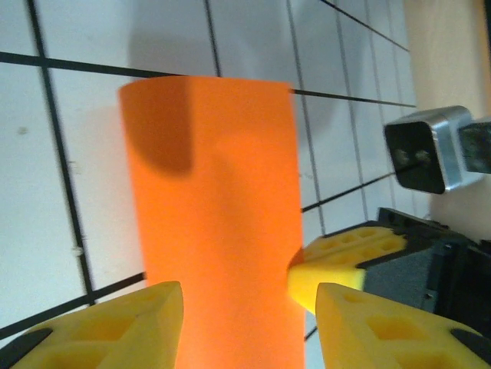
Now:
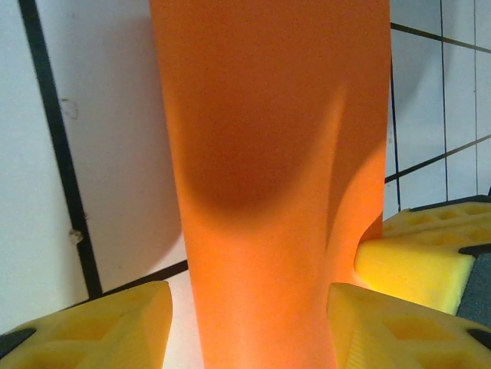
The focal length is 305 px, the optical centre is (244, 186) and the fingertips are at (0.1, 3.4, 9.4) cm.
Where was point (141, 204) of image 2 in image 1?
[120, 228]
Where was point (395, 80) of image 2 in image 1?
[311, 125]
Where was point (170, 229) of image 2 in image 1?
[140, 246]
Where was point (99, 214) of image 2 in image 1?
[93, 235]
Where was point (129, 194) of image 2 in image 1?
[112, 222]
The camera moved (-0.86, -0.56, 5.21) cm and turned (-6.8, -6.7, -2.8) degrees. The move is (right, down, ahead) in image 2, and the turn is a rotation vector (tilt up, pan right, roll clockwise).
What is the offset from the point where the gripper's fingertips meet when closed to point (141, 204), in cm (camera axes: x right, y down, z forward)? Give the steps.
Match in image 1: (120, 228)
Lens distortion: small
Without the rotation = (120, 228) rotated by (6.8, 6.7, 2.8) degrees = (160, 186)
Shift in x = 160 - 141 = 19 px
Pixels from centre = 160 - 244 = -84 px
Depth = (focal length · move right - pixels from centre · move ahead) / shift = (305 · (-0.86) - (-84) · 5.21) / 19 = (-262.3 - (-437.64)) / 19 = 175.34 / 19 = 9.2 cm
Right of the camera = (x - centre x) · depth / focal length = (141 - 244) · 9.2 / 305 = -3.1 cm
Down from the camera = (y - centre y) · depth / focal length = (204 - 186) · 9.2 / 305 = 0.5 cm
Offset = (right, down, depth) - fingertips = (-3.1, 0.5, 9.2) - (0.1, 3.4, 9.4) = (-3.2, -2.9, -0.2) cm
Between the fingers? no
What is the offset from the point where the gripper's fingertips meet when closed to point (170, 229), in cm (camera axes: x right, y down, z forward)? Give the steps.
Match in image 1: (140, 246)
Lens distortion: small
Without the rotation = (140, 246) rotated by (6.8, 6.7, 2.8) degrees = (178, 204)
Shift in y = 204 - 229 = -25 px
Pixels from centre = 204 - 186 = 18 px
Depth = (focal length · move down - pixels from centre · move ahead) / shift = (305 · (-0.56) - 18 · 5.21) / (-25) = (-170.8 - 93.78) / (-25) = -264.58 / (-25) = 10.6 cm
Right of the camera = (x - centre x) · depth / focal length = (170 - 244) · 10.6 / 305 = -2.6 cm
Down from the camera = (y - centre y) · depth / focal length = (229 - 186) · 10.6 / 305 = 1.5 cm
Offset = (right, down, depth) - fingertips = (-2.6, 1.5, 10.6) - (0.1, 3.4, 9.4) = (-2.7, -1.9, 1.2) cm
Between the fingers? no
